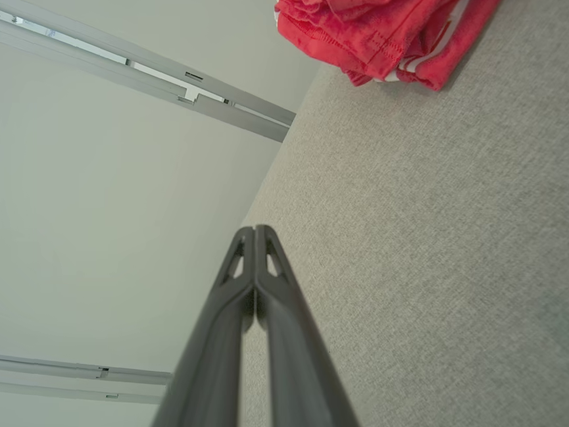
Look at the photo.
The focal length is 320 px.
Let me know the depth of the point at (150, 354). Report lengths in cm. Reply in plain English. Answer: The estimated depth of the point at (150, 354) from the camera is 109 centimeters.
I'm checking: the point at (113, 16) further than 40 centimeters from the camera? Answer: yes
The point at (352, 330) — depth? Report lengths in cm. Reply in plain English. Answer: Seen from the camera, the point at (352, 330) lies at a depth of 22 centimeters.
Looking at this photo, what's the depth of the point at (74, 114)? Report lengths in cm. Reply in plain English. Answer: Looking through the camera, the point at (74, 114) is about 62 centimeters away.
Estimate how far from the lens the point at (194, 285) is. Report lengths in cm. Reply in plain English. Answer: The distance from the camera to the point at (194, 285) is 97 centimeters.
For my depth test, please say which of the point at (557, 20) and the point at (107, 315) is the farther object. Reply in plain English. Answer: Looking at the point at (557, 20) and the point at (107, 315), the one further back is the point at (107, 315).
